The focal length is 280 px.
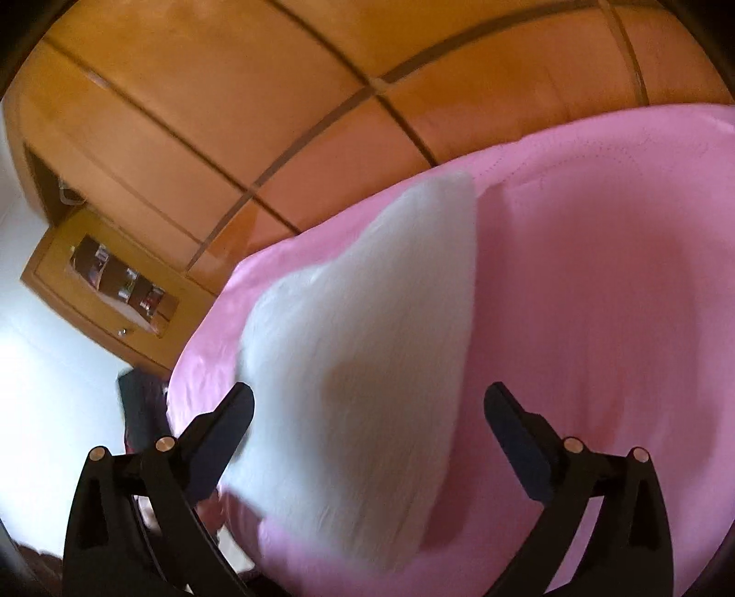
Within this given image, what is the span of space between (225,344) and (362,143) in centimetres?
48.8

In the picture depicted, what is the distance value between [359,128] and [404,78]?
11.4cm

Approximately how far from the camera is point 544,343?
17.3cm

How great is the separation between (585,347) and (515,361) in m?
0.054

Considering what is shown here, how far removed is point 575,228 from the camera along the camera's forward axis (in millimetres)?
188

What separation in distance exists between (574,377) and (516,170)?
0.239 meters

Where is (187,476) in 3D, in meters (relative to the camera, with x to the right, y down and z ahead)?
(-0.054, 0.050, 0.062)

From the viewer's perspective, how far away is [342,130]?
1.277ft

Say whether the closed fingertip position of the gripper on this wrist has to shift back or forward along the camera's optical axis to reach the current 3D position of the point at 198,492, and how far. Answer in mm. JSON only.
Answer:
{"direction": "back", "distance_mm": 65}

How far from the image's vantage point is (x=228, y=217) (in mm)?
651

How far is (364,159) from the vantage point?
43.2 centimetres

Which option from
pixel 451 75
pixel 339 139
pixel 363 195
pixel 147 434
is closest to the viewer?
pixel 147 434

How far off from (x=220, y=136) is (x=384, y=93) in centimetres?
33.2

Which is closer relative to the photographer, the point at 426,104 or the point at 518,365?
the point at 518,365

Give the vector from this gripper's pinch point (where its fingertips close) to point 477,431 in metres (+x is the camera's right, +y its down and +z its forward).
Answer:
(0.076, 0.050, 0.048)

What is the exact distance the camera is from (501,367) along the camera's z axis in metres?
0.188

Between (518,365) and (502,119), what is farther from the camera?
(502,119)

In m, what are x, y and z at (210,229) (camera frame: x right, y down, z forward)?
(-0.458, -0.232, 0.719)

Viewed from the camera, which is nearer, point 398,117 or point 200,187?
point 398,117

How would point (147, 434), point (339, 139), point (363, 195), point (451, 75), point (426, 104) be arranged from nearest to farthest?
1. point (147, 434)
2. point (451, 75)
3. point (426, 104)
4. point (339, 139)
5. point (363, 195)

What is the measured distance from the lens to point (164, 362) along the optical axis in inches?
67.77

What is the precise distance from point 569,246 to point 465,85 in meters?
0.259

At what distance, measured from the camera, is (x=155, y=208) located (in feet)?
2.196

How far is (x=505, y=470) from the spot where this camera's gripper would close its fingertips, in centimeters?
11.5

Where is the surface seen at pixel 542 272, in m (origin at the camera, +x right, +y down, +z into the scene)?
(0.141, -0.030, 0.197)

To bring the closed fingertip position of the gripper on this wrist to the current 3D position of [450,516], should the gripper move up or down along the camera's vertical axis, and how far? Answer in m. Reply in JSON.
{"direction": "down", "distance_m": 0.107}

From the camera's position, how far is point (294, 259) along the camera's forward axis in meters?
0.531
